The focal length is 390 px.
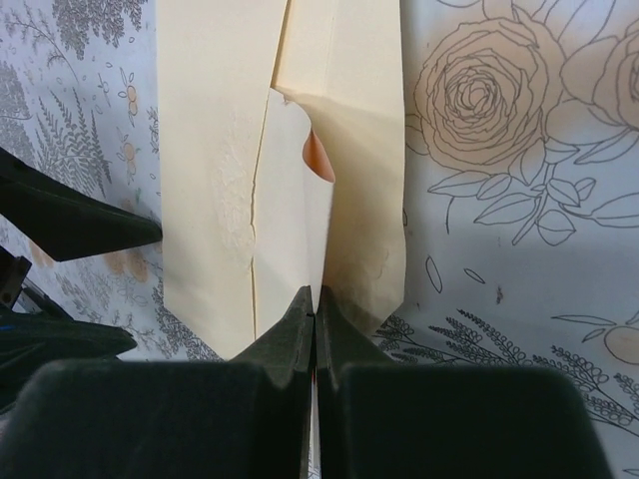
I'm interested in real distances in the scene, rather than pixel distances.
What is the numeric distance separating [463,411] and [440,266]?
104mm

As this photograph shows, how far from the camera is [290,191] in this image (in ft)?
0.53

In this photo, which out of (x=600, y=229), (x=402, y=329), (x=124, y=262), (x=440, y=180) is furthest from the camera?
(x=124, y=262)

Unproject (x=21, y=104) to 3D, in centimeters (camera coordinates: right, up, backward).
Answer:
(-26.6, 12.5, -34.6)

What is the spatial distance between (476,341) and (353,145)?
0.08m

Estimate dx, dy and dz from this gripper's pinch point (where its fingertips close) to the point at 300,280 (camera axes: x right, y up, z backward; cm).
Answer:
(-0.7, 0.3, -1.9)

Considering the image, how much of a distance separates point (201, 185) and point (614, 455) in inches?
7.77

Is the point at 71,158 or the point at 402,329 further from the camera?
the point at 71,158

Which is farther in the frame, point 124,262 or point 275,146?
point 124,262

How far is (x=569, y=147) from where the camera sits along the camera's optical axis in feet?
0.32

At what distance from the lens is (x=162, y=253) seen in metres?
0.25

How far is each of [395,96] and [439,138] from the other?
0.062 ft

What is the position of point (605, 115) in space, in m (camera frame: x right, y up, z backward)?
(0.068, 0.031, -0.093)

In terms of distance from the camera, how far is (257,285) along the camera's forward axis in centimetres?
19.4

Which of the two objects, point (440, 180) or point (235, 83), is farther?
point (235, 83)

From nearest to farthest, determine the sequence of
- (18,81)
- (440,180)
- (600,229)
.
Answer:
1. (600,229)
2. (440,180)
3. (18,81)

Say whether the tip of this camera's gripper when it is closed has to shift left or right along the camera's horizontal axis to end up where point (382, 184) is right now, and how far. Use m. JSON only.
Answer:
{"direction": "right", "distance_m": 0.023}

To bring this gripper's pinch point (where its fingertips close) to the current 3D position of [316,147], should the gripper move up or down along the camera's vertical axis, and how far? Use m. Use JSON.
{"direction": "up", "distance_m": 0.053}

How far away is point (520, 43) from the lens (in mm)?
99

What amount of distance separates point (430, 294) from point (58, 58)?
0.30 meters

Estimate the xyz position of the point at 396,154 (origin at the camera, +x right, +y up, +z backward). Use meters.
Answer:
(0.025, 0.029, -0.127)

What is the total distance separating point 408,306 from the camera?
14.3 centimetres

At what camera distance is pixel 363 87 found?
0.13m

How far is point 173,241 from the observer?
236mm

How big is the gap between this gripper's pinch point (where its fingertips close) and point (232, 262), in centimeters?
7.0

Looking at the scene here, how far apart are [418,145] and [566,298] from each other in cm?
6.2

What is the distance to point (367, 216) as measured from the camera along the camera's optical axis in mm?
139
